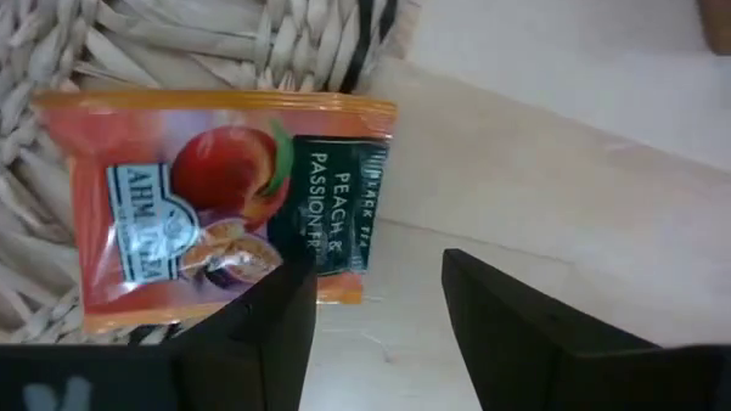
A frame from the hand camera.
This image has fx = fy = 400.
the red-orange tea sachet at (215, 210) separation from fingertips = 2 inches.
